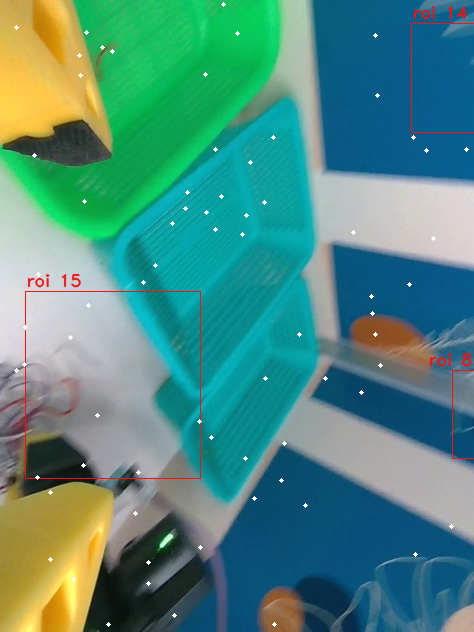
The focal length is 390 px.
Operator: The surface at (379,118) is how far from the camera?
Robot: Roughly 477 millimetres
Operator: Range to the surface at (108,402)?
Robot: Roughly 522 millimetres
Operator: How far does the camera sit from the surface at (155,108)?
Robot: Roughly 434 millimetres
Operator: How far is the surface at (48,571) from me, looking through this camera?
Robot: Roughly 63 millimetres
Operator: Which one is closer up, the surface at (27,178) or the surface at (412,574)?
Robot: The surface at (27,178)
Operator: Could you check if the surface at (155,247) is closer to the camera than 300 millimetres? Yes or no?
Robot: No
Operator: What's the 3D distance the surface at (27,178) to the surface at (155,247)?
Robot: Roughly 239 millimetres
